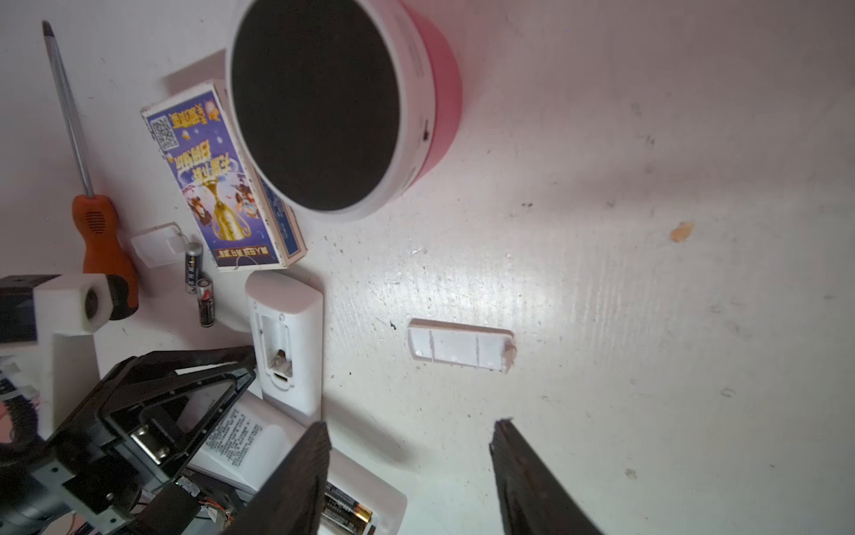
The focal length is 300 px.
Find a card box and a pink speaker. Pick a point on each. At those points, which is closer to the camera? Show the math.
Card box: at (221, 185), depth ≈ 15.8 cm
Pink speaker: at (314, 101), depth ≈ 8.0 cm
Comparison: 8.0 < 15.8
Closer to the camera: pink speaker
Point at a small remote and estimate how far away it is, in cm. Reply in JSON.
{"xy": [284, 342], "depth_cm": 19.8}
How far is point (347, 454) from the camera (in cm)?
27.1
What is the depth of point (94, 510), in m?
0.176
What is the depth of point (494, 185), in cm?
12.9
